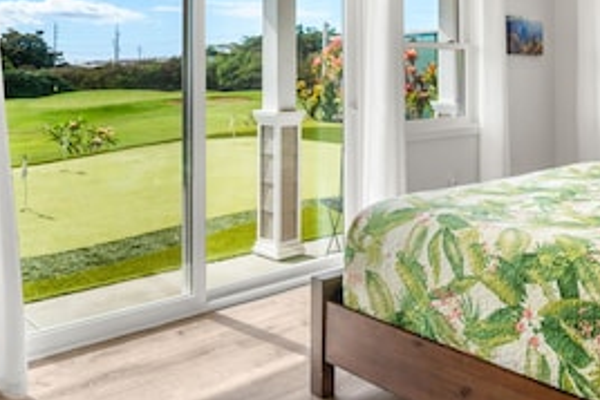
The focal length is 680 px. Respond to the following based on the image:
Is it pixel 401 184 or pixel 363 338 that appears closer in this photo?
pixel 363 338

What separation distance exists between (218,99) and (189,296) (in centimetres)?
100

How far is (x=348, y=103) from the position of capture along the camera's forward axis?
4042mm

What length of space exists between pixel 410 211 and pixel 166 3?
163 cm

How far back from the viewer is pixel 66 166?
3.07 meters

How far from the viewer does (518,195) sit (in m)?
2.79

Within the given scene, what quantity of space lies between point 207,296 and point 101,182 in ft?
2.67

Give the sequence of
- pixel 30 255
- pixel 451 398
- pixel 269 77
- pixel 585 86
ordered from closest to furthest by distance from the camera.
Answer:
1. pixel 451 398
2. pixel 30 255
3. pixel 269 77
4. pixel 585 86

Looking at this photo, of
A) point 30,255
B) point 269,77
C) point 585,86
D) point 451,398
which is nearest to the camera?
point 451,398

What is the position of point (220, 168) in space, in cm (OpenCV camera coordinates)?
(-42, -18, 360)

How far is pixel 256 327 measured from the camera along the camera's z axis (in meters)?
3.34

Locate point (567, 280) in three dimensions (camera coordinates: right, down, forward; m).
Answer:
(0.74, 0.21, 1.97)

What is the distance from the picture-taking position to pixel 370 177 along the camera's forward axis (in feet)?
13.2

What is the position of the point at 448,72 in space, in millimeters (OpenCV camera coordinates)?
(1040, -905, 4717)

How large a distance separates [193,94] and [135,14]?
483 millimetres

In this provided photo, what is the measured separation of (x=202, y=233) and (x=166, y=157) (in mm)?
421

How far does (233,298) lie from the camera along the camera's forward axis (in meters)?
3.65

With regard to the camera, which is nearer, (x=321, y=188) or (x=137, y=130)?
(x=137, y=130)

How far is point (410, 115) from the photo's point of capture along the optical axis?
443 cm

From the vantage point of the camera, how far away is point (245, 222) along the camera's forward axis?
3.84m

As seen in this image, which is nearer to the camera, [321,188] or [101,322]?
[101,322]

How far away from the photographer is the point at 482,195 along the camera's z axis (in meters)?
2.77

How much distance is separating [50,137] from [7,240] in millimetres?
573
